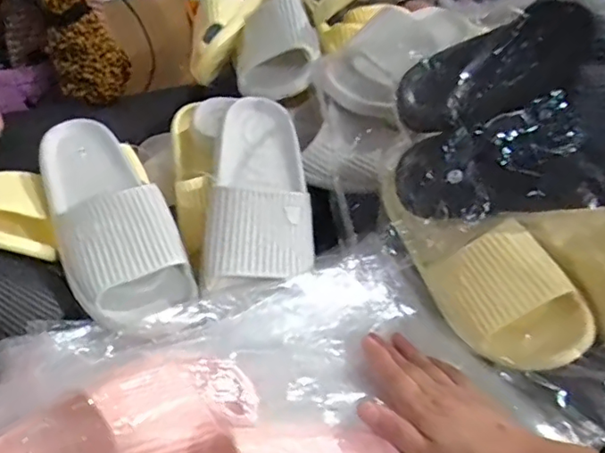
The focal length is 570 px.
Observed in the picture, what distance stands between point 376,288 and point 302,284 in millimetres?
71

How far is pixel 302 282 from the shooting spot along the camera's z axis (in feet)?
1.757

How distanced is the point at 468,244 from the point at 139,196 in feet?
0.976

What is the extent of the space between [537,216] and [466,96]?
0.123m

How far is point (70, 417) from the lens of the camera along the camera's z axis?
1.310 feet

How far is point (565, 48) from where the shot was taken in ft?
1.786

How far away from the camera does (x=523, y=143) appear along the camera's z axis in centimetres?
49.9

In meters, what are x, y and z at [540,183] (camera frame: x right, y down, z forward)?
(0.193, -0.035, 0.497)

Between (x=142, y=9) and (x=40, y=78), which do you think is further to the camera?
(x=142, y=9)

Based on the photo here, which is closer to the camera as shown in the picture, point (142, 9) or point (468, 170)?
point (468, 170)

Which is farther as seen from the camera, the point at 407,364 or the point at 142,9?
the point at 142,9

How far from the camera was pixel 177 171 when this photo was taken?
65.5cm

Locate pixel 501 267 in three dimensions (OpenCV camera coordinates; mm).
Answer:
(167, 35, 509)

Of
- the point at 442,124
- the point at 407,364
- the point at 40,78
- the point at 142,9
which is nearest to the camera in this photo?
the point at 407,364

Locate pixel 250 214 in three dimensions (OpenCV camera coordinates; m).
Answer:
(-0.050, -0.011, 0.534)

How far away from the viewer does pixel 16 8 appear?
3.231ft

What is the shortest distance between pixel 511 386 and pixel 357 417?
0.141 m

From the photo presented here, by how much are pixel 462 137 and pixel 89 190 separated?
37.0 cm

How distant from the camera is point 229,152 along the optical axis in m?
0.599

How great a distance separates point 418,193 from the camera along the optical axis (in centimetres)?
54.6

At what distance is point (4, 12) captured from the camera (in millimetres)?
989

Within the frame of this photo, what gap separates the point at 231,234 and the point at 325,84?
0.218m

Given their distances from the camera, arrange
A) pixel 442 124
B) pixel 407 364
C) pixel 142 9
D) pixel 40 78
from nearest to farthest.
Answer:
pixel 407 364
pixel 442 124
pixel 40 78
pixel 142 9
